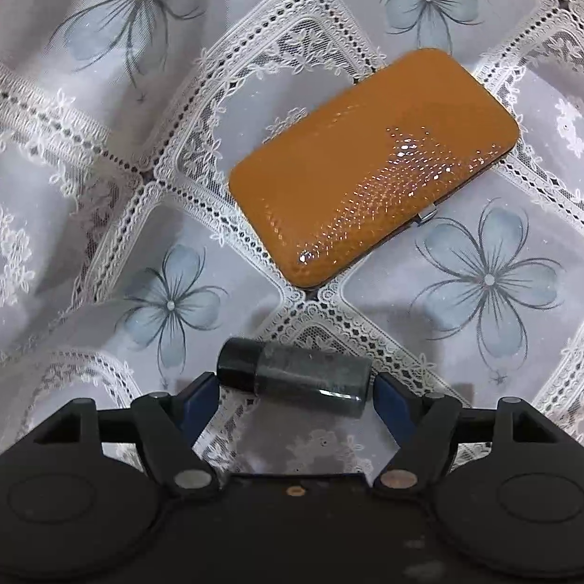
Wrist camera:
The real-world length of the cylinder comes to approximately 6.6 cm.
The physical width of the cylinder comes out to 2.4 cm.
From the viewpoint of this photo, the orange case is 15.7 cm away.
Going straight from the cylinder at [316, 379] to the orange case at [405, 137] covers 12.3 cm.
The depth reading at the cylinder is 14.3 cm.
